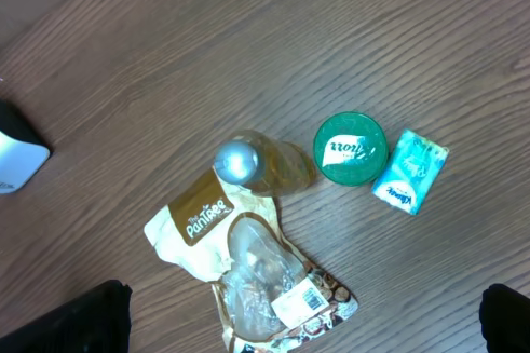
Operator: Does the green-lidded jar measure less than 8.6 cm in width? Answer in JSON.
Robot: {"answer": true}
Operator: To be horizontally centred in the wrist-camera photo, does the green-lidded jar need to move right or left? Answer in JSON.
Robot: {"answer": "left"}
Operator: Which way must the teal wipes packet move to be centred horizontally in the photo, right or left? Answer in JSON.
Robot: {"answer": "left"}
